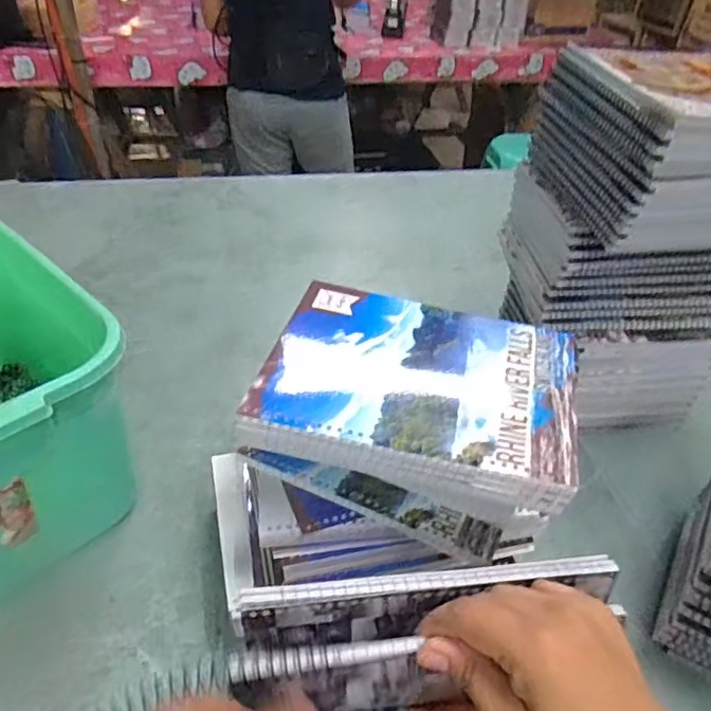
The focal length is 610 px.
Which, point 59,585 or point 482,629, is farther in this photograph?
point 59,585

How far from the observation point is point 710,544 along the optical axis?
0.417 meters

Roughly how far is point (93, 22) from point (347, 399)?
8.659 ft

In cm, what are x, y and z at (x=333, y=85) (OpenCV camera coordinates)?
(-7.0, -88.3, 197.6)

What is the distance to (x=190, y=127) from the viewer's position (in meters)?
2.692

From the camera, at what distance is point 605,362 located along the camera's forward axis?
602 millimetres

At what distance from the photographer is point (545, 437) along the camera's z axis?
352 mm

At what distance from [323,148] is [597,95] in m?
1.694

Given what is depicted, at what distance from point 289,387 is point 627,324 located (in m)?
0.380

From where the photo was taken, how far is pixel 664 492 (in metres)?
0.586

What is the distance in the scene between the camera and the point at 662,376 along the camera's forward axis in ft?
2.017

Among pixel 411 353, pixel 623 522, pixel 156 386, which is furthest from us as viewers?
pixel 156 386

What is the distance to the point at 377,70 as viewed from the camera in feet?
7.169

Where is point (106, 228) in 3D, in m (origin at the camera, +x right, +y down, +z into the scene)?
(-0.401, -0.206, 0.992)

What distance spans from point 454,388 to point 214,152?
2281 millimetres

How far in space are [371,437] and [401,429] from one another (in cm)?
1.9

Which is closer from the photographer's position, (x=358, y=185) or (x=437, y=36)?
(x=358, y=185)

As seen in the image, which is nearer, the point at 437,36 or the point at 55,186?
the point at 55,186

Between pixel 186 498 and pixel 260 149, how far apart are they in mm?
1712

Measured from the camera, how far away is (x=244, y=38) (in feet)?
6.088

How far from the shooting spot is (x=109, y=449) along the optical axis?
0.516 m

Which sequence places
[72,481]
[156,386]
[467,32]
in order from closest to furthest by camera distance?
[72,481] < [156,386] < [467,32]

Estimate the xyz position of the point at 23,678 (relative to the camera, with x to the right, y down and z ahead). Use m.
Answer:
(-0.236, 0.230, 0.444)
